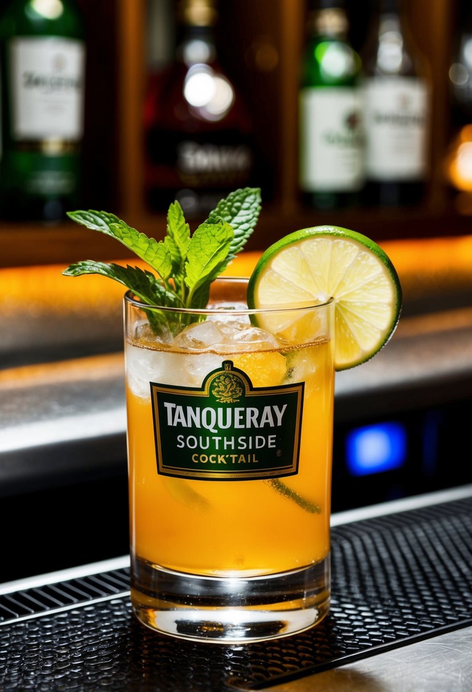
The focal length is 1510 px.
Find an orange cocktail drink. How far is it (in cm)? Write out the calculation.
Location: (230, 464)
Opposite edges: (228, 638), (233, 281)
Apparent size = √((233 − 228)² + (638 − 281)²) = 357 px
True size ≈ 11.7 cm
Depth = focal length × true size ÷ apparent size = 1510 × 11.7 ÷ 357 = 49.5 cm
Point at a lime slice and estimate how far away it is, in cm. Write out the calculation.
Location: (336, 279)
Opposite edges: (267, 249), (395, 324)
Apparent size = √((395 − 267)² + (324 − 249)²) = 148 px
True size ≈ 5.1 cm
Depth = focal length × true size ÷ apparent size = 1510 × 5.1 ÷ 148 = 52.0 cm
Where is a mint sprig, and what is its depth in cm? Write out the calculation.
Location: (174, 252)
Opposite edges: (65, 275), (253, 229)
Apparent size = √((253 − 65)² + (275 − 229)²) = 194 px
True size ≈ 6.5 cm
Depth = focal length × true size ÷ apparent size = 1510 × 6.5 ÷ 194 = 50.6 cm
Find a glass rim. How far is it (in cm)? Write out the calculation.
Location: (226, 309)
Opposite edges: (124, 299), (332, 303)
Apparent size = √((332 − 124)² + (303 − 299)²) = 208 px
True size ≈ 6.7 cm
Depth = focal length × true size ÷ apparent size = 1510 × 6.7 ÷ 208 = 48.6 cm
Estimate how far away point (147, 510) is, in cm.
50.6
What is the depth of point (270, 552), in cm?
49.5
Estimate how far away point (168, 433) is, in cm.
49.3
